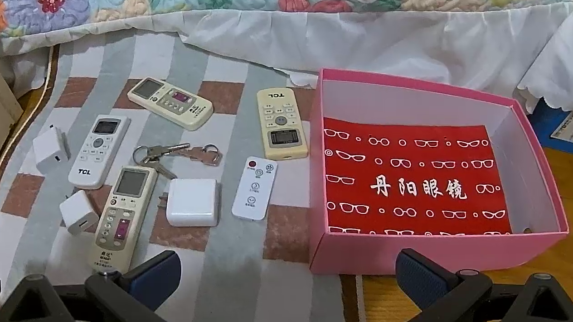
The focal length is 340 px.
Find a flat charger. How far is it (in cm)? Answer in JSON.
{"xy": [191, 202], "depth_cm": 36.3}
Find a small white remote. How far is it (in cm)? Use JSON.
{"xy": [254, 188], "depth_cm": 40.3}
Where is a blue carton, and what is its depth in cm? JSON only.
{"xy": [572, 130], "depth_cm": 43.9}
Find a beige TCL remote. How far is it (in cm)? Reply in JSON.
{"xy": [281, 122], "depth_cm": 44.9}
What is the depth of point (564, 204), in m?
0.428
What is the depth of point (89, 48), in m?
0.501
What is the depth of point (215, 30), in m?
0.483
